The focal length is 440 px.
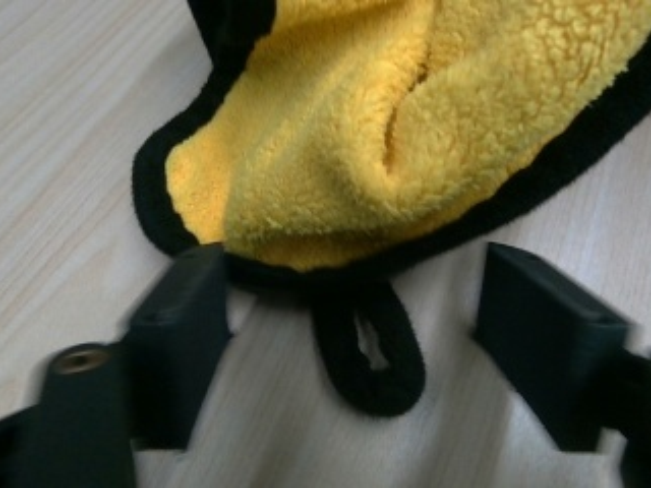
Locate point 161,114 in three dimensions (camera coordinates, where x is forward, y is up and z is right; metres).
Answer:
(0.141, 0.042, -0.053)

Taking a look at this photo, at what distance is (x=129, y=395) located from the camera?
0.06 metres

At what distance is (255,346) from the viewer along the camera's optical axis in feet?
0.36

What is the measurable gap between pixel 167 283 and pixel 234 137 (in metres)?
0.04

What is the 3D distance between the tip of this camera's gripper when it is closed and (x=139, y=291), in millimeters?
56

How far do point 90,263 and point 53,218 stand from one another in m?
0.02

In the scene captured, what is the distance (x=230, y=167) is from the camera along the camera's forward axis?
0.10 meters

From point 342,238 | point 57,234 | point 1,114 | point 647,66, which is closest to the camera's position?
point 647,66

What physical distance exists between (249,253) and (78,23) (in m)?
0.14

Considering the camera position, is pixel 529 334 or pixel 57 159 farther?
pixel 57 159

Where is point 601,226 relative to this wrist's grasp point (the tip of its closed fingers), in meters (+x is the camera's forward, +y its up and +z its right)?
(0.006, 0.012, 0.067)

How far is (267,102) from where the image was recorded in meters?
0.11

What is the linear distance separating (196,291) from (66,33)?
5.81 inches

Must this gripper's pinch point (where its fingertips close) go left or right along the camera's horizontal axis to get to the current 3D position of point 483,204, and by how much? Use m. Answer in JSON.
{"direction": "right", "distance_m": 0.025}

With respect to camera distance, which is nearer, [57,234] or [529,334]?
[529,334]

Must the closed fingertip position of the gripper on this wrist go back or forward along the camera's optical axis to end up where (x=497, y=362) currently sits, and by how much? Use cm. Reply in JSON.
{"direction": "back", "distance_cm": 1.8}

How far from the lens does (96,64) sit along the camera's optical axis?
6.09 inches

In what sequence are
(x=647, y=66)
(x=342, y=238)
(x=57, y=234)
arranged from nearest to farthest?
1. (x=647, y=66)
2. (x=342, y=238)
3. (x=57, y=234)

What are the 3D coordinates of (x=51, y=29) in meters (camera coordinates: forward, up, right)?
(0.165, 0.082, -0.104)

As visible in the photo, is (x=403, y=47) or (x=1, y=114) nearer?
(x=403, y=47)

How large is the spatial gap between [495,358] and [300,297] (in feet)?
0.16

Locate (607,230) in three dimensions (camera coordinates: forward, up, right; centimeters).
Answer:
(11.9, 0.4, 7.5)

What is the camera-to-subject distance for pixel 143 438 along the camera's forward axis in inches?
2.64

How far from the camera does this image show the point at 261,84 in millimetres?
116

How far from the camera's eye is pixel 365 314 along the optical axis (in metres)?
0.11

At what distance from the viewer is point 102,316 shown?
0.11 m

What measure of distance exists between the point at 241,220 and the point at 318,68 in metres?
0.04
